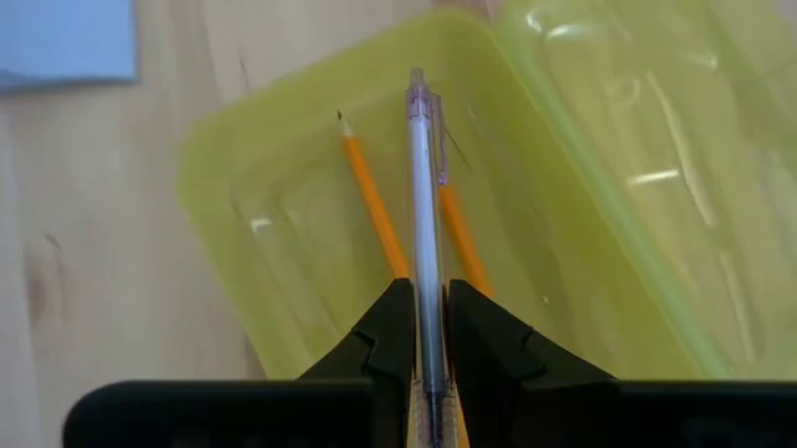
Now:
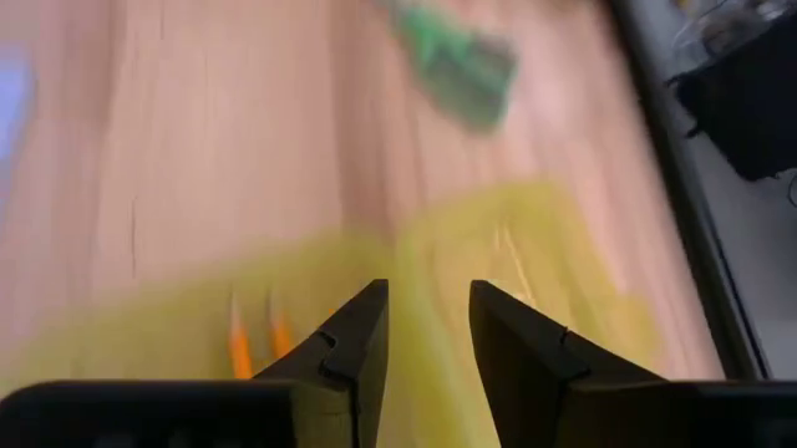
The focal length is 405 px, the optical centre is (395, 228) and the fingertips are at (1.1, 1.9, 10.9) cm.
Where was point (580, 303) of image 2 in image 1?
[749, 78]
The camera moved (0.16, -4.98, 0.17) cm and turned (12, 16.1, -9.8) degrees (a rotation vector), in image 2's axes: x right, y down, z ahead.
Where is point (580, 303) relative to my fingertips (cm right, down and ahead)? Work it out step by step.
Match in image 1: (749, 78)
Lens distortion: small
With the camera's turn undone = (749, 78) rotated by (-12, -16.1, 9.8) degrees = (585, 226)
Disparity in y = 226 − 303 = -77 px
Pixels from centre = 226 − 228 = -2 px
Depth = (focal length × move down − pixels from centre × move ahead) / disparity = (405 × (-4.98) − (-2) × 0.17) / (-77) = (-2016.9 − (-0.34)) / (-77) = -2016.56 / (-77) = 26.2 cm
Right of the camera = (x − centre x) × depth / focal length = (580 − 395) × 26.2 / 405 = 12.0 cm
Down from the camera = (y − centre y) × depth / focal length = (303 − 228) × 26.2 / 405 = 4.9 cm
Offset = (right, down, depth) − fingertips = (12.0, 4.9, 26.2) − (1.1, 1.9, 10.9) = (10.9, 3.0, 15.3) cm
Between the fingers? no
